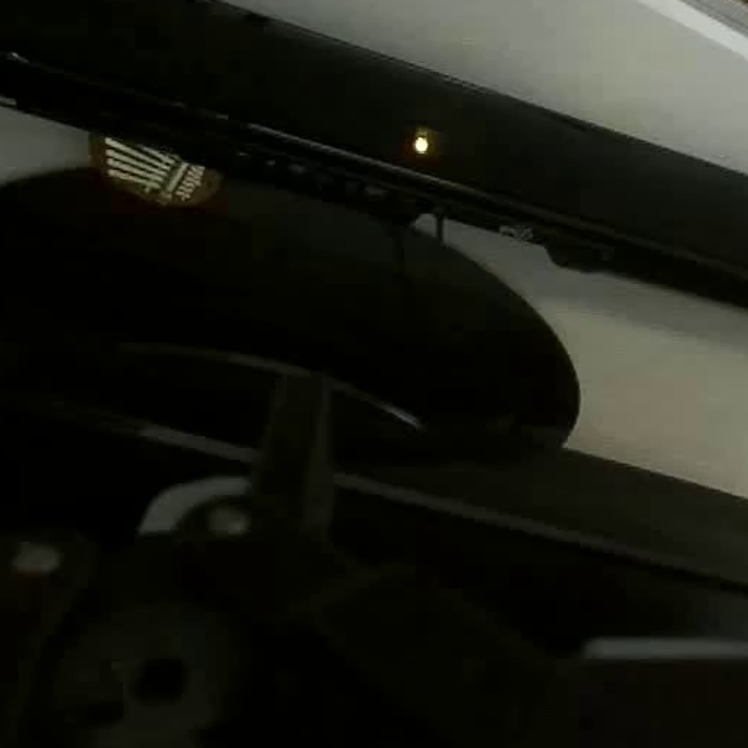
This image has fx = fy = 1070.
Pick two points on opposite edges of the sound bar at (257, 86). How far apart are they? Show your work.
Actual span: about 7.6 cm
Edge pixels: (229, 171), (279, 21)
Span in the image = sqrt((279 - 229)^2 + (171 - 21)^2) = 158 px
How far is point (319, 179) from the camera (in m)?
0.50
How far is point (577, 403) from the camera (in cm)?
70.7
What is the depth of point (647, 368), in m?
0.71
